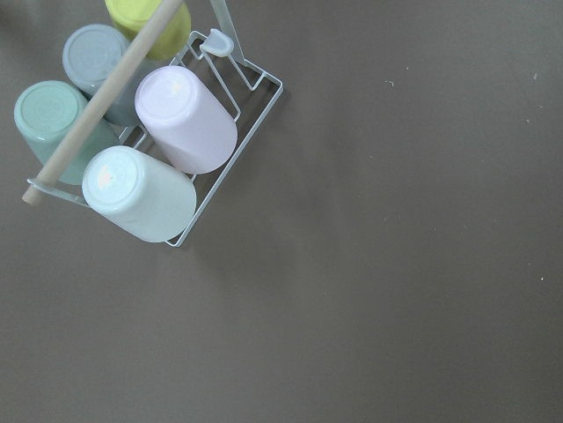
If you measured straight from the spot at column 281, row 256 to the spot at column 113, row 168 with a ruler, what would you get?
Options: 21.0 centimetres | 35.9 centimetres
21.0 centimetres
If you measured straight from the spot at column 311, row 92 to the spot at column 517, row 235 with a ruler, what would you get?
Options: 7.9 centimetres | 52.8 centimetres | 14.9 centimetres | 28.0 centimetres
28.0 centimetres
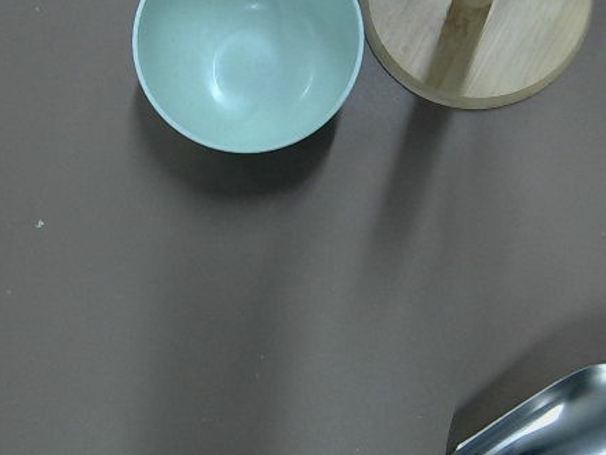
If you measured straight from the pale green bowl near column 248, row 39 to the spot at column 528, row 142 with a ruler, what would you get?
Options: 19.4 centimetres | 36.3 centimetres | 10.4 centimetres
19.4 centimetres
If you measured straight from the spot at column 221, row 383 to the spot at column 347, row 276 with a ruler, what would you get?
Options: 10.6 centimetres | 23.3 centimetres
10.6 centimetres
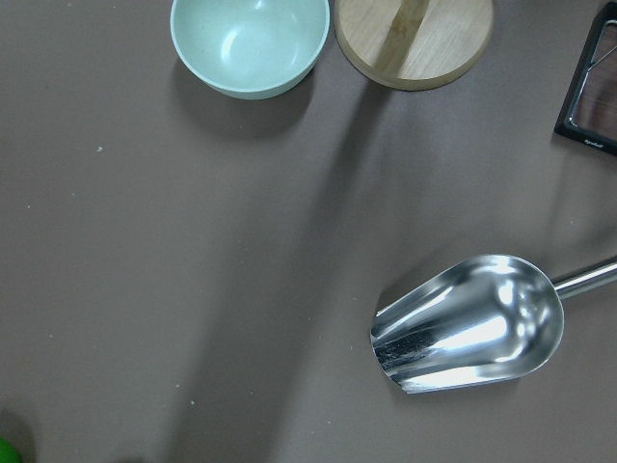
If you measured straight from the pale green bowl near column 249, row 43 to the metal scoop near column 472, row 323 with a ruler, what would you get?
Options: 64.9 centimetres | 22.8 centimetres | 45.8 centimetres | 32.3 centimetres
32.3 centimetres
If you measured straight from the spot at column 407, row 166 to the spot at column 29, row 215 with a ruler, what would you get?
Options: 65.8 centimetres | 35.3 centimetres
35.3 centimetres
